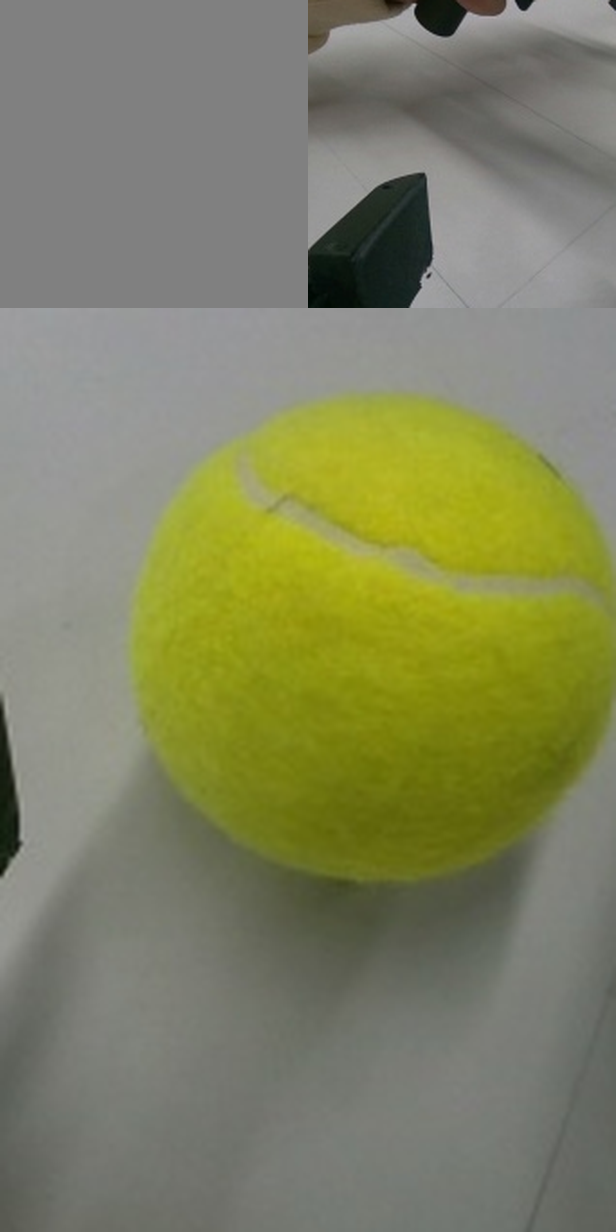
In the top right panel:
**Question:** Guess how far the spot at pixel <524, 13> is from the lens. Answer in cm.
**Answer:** Looks like 29.9 cm.

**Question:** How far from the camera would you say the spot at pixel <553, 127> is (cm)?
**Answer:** It's 20.1 cm away.

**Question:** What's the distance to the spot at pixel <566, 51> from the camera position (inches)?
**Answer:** It's 9.8 in away.

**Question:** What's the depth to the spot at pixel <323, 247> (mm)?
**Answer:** Depth: 70 mm.

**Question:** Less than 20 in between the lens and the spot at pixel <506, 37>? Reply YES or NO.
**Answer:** YES

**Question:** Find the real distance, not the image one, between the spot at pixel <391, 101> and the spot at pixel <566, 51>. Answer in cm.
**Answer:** Approximately 11.4 cm.

